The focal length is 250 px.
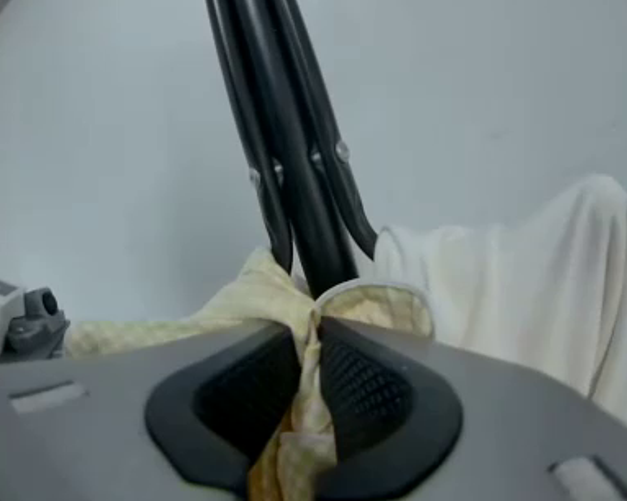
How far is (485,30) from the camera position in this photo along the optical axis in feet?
1.26

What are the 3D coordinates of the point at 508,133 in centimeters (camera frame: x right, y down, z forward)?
(48.4, -26.4, 46.6)

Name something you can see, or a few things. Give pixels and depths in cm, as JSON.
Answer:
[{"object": "coat stand", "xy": [261, 79], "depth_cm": 10.9}]

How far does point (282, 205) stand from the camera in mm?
128

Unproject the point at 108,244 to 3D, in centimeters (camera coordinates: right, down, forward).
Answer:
(-63.8, 1.0, 65.0)

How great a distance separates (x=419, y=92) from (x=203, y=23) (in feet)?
1.91

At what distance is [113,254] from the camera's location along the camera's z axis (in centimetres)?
65.8

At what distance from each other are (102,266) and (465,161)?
1.10 meters

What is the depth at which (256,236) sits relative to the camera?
0.59m

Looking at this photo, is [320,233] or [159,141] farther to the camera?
[159,141]

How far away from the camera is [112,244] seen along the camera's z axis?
649mm

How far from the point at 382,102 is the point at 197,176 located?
481 mm

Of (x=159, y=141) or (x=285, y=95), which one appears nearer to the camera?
(x=285, y=95)

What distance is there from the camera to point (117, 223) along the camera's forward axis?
62.5 centimetres

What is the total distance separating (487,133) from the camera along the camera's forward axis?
0.47 m

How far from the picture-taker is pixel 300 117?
11.5cm

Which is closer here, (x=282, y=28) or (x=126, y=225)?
(x=282, y=28)

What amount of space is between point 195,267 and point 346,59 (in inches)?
25.50
